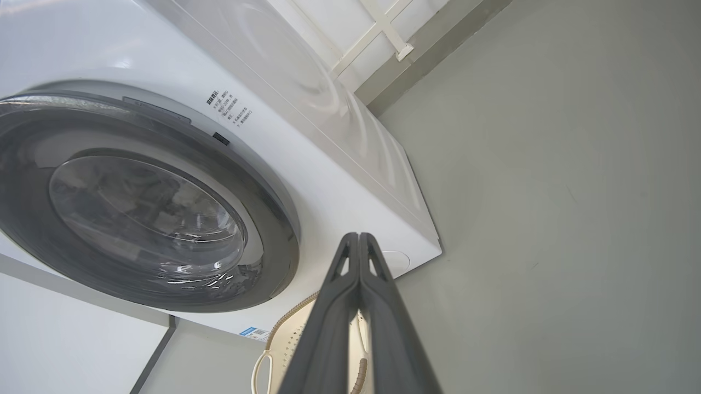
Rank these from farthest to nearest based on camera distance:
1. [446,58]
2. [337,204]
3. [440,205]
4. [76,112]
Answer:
[446,58]
[440,205]
[337,204]
[76,112]

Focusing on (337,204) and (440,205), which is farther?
(440,205)

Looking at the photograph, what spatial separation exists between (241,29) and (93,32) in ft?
0.57

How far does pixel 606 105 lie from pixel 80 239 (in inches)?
38.28

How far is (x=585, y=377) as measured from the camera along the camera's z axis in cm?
30.9

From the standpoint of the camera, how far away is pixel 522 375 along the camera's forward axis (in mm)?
356

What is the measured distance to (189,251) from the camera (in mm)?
553

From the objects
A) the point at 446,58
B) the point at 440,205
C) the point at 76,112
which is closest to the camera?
the point at 76,112

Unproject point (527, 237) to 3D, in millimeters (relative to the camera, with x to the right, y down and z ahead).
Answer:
(305, 71, 451)

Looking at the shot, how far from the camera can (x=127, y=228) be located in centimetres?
48.9

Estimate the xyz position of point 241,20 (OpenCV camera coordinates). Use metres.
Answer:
(-0.159, -0.259, 0.389)

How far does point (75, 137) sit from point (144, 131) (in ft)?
0.33

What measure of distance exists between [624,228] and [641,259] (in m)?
0.05

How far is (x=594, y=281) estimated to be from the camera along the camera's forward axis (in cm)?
35.3

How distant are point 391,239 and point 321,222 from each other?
0.451ft

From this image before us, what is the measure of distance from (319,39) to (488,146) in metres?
0.78

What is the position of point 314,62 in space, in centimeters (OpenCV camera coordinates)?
(-7.2, -27.7, 55.3)

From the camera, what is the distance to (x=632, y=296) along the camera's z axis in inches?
12.43

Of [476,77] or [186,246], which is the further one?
[476,77]

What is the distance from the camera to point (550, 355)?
0.34 metres

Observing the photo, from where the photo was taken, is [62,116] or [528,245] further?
[528,245]

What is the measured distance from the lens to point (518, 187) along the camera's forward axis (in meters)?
0.51

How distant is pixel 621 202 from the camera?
37.7 cm
